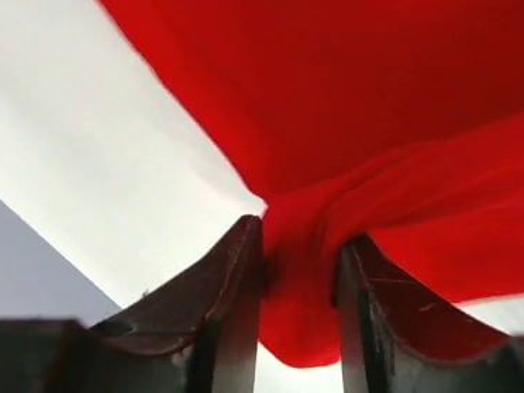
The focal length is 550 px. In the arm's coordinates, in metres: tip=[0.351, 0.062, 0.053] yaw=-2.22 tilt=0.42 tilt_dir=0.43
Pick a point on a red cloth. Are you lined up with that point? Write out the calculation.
Red cloth: at (450, 33)
Going straight down, the gripper lands at: (296, 228)
Gap right in the image ≈ 0.027 m
Gap up in the image ≈ 0.047 m
Image right, in the arm's axes = (cos(yaw), sin(yaw)) = (cos(-2.22), sin(-2.22)) = (-0.605, -0.797)
Image up, in the arm's axes = (-sin(yaw), cos(yaw)) = (0.797, -0.605)
Move = gap right × image right + gap up × image up = 0.027 × (-0.605, -0.797) + 0.047 × (0.797, -0.605) = (0.021, -0.050) m
Goal = tip + move = (0.351, 0.062) + (0.021, -0.050) = (0.372, 0.012) m
Length of the move = √(0.021² + (-0.050)²) = 0.054 m
Lined up (within 0.02 m)? 0.054 ≥ 0.02, so no
